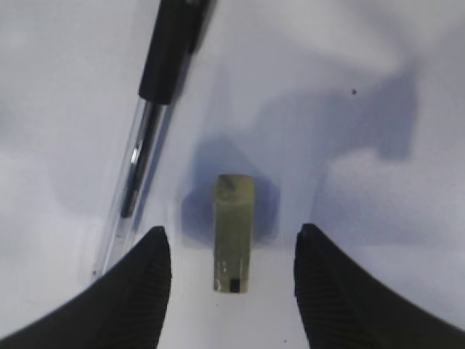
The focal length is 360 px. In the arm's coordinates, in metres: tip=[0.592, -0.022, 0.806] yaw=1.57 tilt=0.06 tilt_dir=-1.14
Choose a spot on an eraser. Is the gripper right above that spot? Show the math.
Eraser: pixel (232, 231)
Going straight down, the gripper lands at: (230, 235)
Error right in the picture ≈ 0.001 m
Error up in the picture ≈ 0.009 m
Picture right, in the arm's axes = (cos(yaw), sin(yaw)) = (cos(1.57), sin(1.57)) = (0.001, 1.000)
Picture up, in the arm's axes = (-sin(yaw), cos(yaw)) = (-1.000, 0.001)
Move = error right * picture right + error up * picture up = 0.001 * (0.001, 1.000) + 0.009 * (-1.000, 0.001) = (-0.009, 0.001) m
Target = tip + move = (0.592, -0.022) + (-0.009, 0.001) = (0.583, -0.021) m
Distance to move = sqrt((-0.009)^2 + 0.001^2) = 0.009 m
Lined up (within 0.02 m)? 0.009 < 0.02, so yes
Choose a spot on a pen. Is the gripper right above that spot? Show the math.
Pen: pixel (149, 131)
Going straight down, the gripper lands at: (230, 235)
Error right in the picture ≈ -0.027 m
Error up in the picture ≈ 0.033 m
Picture right, in the arm's axes = (cos(yaw), sin(yaw)) = (cos(1.57), sin(1.57)) = (0.001, 1.000)
Picture up, in the arm's axes = (-sin(yaw), cos(yaw)) = (-1.000, 0.001)
Move = error right * picture right + error up * picture up = -0.027 * (0.001, 1.000) + 0.033 * (-1.000, 0.001) = (-0.033, -0.027) m
Target = tip + move = (0.592, -0.022) + (-0.033, -0.027) = (0.559, -0.049) m
Distance to move = sqrt((-0.033)^2 + (-0.027)^2) = 0.043 m
Lined up (within 0.02 m)? 0.043 >= 0.02, so no
